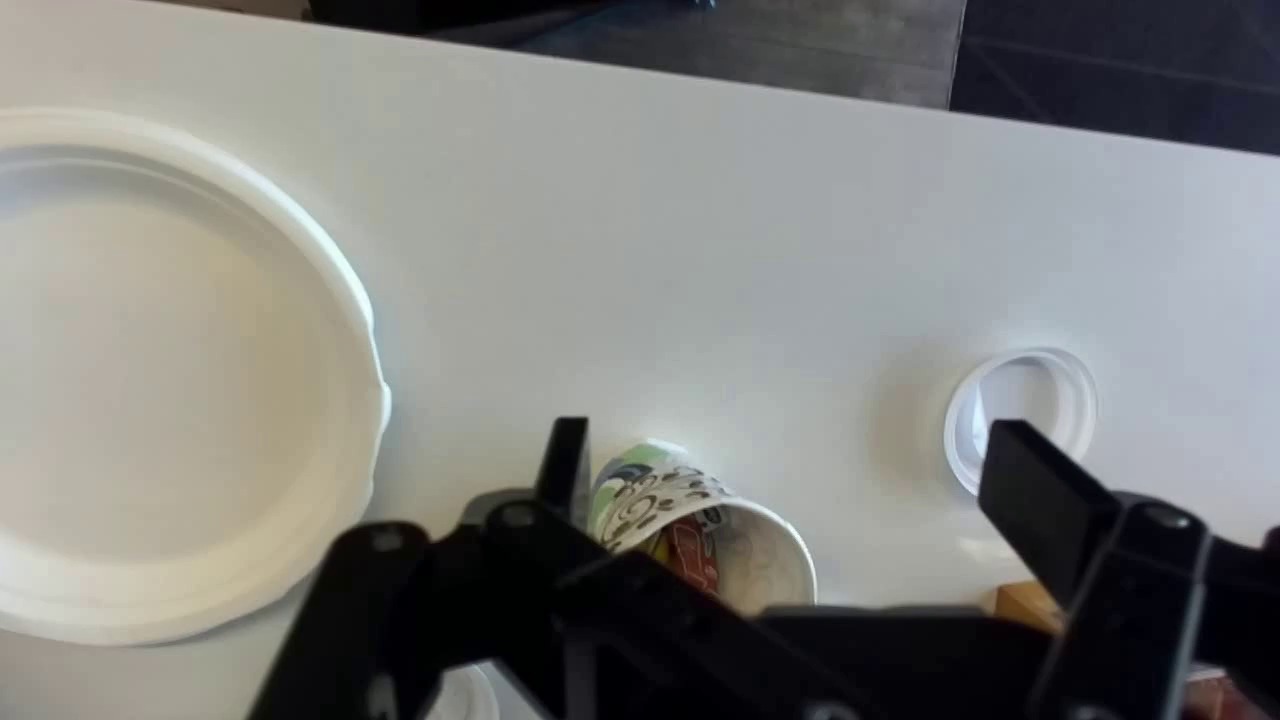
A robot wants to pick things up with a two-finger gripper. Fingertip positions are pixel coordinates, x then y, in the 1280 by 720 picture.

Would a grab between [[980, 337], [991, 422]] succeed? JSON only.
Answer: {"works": true}

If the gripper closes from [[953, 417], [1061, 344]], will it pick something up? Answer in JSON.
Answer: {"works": false, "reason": "slips"}

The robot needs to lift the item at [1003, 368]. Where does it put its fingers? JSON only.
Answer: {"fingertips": [[1005, 326], [1016, 429]]}

